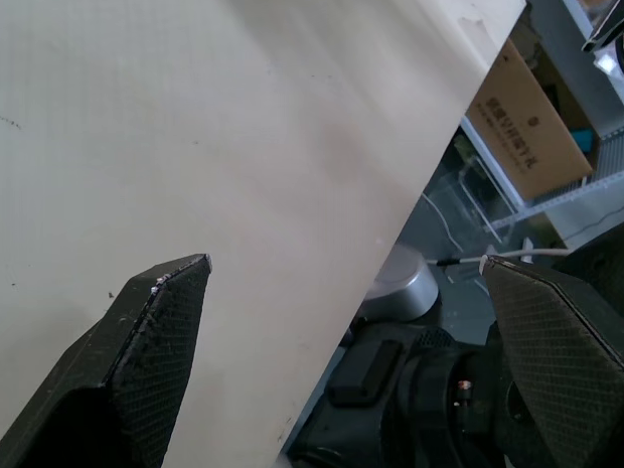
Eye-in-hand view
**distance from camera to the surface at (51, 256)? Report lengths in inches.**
Maybe 4.4 in.

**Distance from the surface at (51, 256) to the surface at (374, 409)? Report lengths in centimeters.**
About 22.4 cm.

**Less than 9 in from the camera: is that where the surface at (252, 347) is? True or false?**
True

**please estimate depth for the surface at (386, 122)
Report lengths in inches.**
Somewhere near 9.7 in.

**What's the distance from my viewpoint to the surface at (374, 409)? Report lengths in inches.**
The surface at (374, 409) sits about 10.5 in away.

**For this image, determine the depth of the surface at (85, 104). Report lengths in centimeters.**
That's 13.3 cm.

